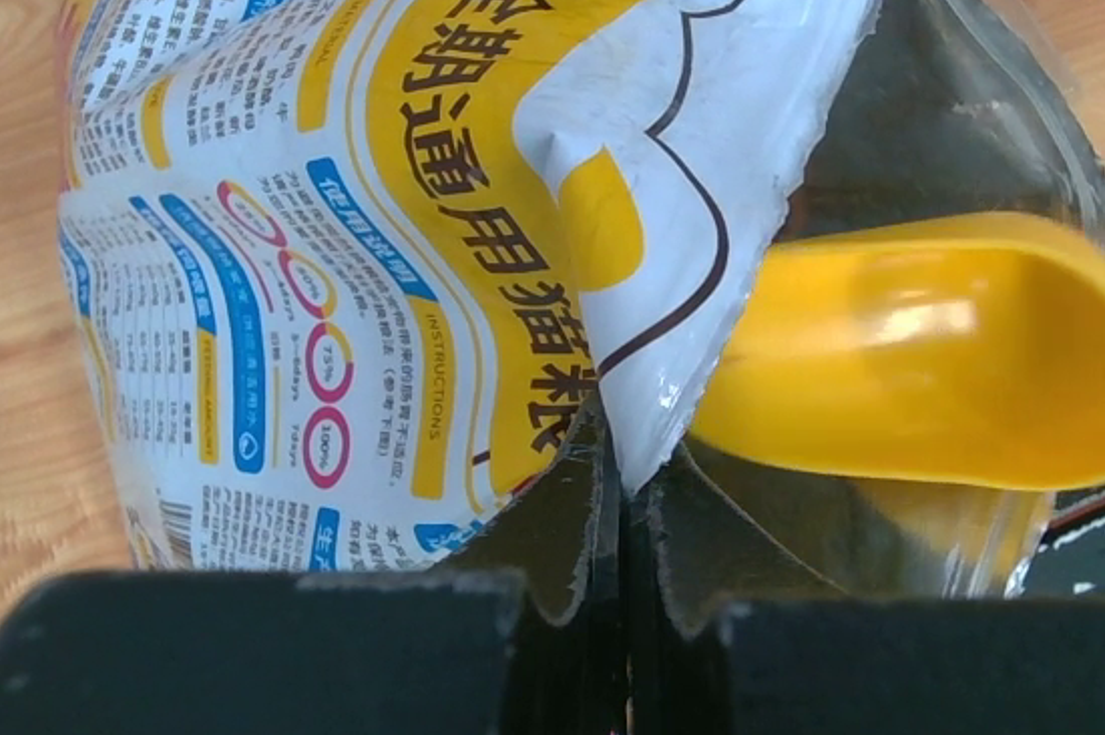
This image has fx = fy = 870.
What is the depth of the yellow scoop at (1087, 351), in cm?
16.9
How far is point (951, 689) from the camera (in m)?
0.031
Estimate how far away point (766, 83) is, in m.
0.144
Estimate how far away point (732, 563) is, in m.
0.081
